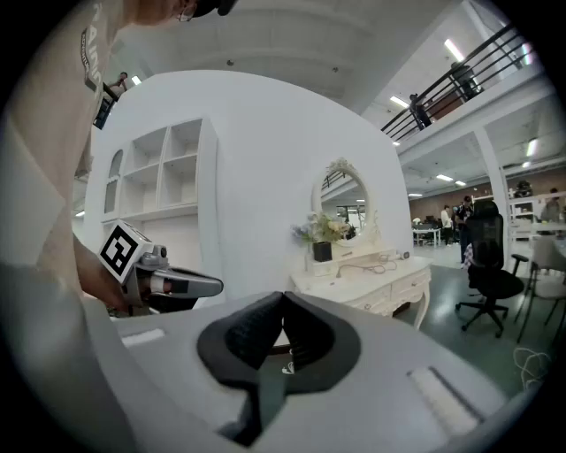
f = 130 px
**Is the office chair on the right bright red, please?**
No, it's black.

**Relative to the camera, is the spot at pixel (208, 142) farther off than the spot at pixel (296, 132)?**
no

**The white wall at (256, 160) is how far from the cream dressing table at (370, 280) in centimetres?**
112.5 centimeters

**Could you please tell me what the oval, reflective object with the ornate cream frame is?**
It is a mirror.

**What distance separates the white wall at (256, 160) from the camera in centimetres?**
97.8 centimeters

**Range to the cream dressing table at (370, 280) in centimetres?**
63.8 centimeters

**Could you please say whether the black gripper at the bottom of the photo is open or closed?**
It looks closed, with the fingertips together.

